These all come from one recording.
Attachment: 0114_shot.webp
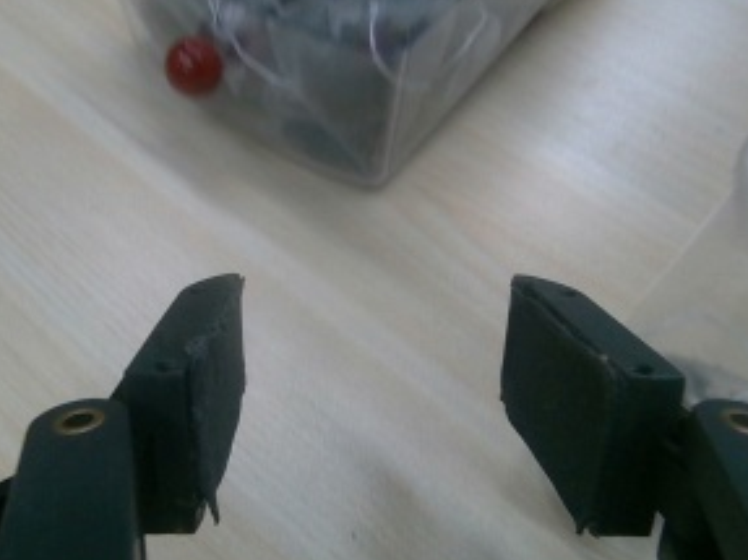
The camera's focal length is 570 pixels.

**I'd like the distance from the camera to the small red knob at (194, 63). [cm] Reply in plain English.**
The small red knob at (194, 63) lies at roughly 16.5cm from the camera.

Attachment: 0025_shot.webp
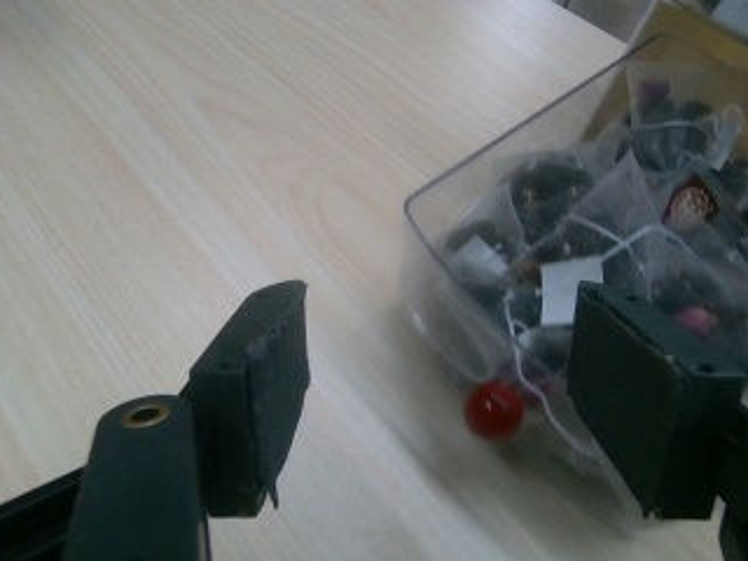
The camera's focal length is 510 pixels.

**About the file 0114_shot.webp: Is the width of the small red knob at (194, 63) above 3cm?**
no

